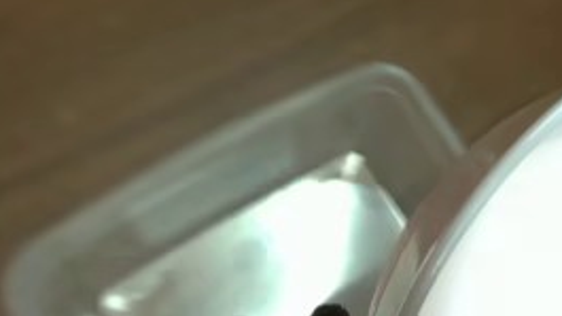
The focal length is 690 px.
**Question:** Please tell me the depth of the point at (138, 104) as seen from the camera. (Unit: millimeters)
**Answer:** About 403mm.

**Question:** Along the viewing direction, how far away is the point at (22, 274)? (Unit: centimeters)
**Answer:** I'd estimate 37.6cm.

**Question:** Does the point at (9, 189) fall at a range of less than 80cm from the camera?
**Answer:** Yes

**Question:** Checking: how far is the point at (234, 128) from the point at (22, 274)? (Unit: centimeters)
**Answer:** About 13.1cm, straight-line.

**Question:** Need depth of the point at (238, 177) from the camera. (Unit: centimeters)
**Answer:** 39.2cm.

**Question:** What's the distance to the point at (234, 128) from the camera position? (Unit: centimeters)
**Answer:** About 40.0cm from the camera.

